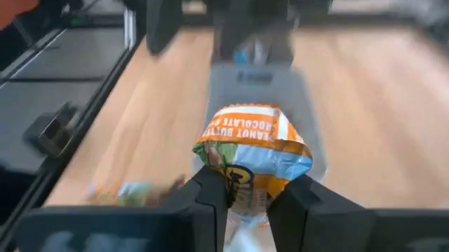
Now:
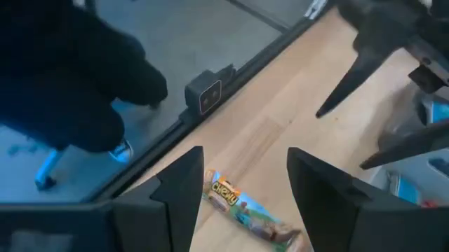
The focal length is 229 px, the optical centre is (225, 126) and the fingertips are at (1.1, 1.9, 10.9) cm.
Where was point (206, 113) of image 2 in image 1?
[66, 153]
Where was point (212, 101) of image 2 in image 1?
[64, 139]
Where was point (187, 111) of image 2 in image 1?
[47, 161]
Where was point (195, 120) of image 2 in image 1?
[57, 164]
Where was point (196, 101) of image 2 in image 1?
[43, 143]
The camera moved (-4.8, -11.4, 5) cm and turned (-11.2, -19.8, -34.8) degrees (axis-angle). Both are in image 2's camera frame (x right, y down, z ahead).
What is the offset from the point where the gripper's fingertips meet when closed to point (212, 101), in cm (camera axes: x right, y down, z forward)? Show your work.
Same point in image 1: (64, 139)
Lens distortion: small
Without the rotation = (64, 139) rotated by (11.2, 19.8, 34.8) degrees = (185, 35)
Disparity in y = 35 - 101 = -66 px
Pixels from centre = 35 - 126 = -91 px
Depth = (focal length * move down - pixels from centre * move ahead) / disparity = (229 * (-11.4) - (-91) * 5) / (-66) = (-2610.6 - (-455)) / (-66) = -2155.6 / (-66) = 32.7 cm
Right of the camera = (x - centre x) * depth / focal length = (212 - 225) * 32.7 / 229 = -1.9 cm
Down from the camera = (y - centre y) * depth / focal length = (101 - 126) * 32.7 / 229 = -3.6 cm
From the fingertips = (right, down, depth) - fingertips = (-1.9, -3.6, 32.7) - (1.1, 1.9, 10.9) = (-3.0, -5.5, 21.8) cm
Between the fingers? no
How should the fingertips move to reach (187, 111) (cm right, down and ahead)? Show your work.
Same point in image 1: (47, 161)
Lens distortion: small
Without the rotation = (47, 161) rotated by (11.2, 19.8, 34.8) degrees = (166, 45)
Disparity in y = 45 - 111 = -66 px
Pixels from centre = 45 - 126 = -81 px
Depth = (focal length * move down - pixels from centre * move ahead) / disparity = (229 * (-11.4) - (-81) * 5) / (-66) = (-2610.6 - (-405)) / (-66) = -2205.6 / (-66) = 33.4 cm
Right of the camera = (x - centre x) * depth / focal length = (187 - 225) * 33.4 / 229 = -5.5 cm
Down from the camera = (y - centre y) * depth / focal length = (111 - 126) * 33.4 / 229 = -2.2 cm
From the fingertips = (right, down, depth) - fingertips = (-5.5, -2.2, 33.4) - (1.1, 1.9, 10.9) = (-6.6, -4.1, 22.5) cm
Between the fingers? no
